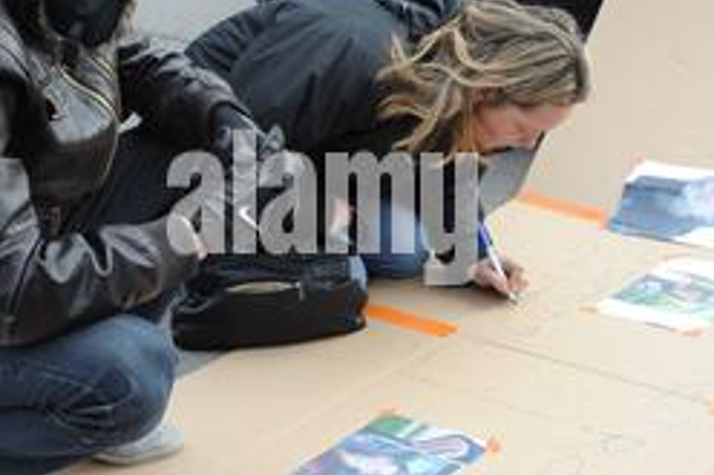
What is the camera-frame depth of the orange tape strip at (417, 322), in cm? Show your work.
Edges: (366, 308), (454, 333)
True size parallel to the image plane ~ 15.5 cm
Size in pixels = sqrt((454 - 366)**2 + (333 - 308)**2) = 91 px
Focal length ~ 1430 px
Depth = focal length * true size / size in pixels = 1430 * 15.5 / 91 = 243.6 cm
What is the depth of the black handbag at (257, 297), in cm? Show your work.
Edges: (175, 306), (367, 300)
True size parallel to the image plane ~ 31.8 cm
Size in pixels = sqrt((367 - 175)**2 + (306 - 300)**2) = 192 px
Depth = focal length * true size / size in pixels = 1430 * 31.8 / 192 = 236.8 cm
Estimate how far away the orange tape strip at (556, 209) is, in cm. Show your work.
Edges: (518, 197), (606, 217)
True size parallel to the image plane ~ 18.0 cm
Size in pixels = sqrt((606 - 518)**2 + (217 - 197)**2) = 90 px
Depth = focal length * true size / size in pixels = 1430 * 18.0 / 90 = 286.0 cm
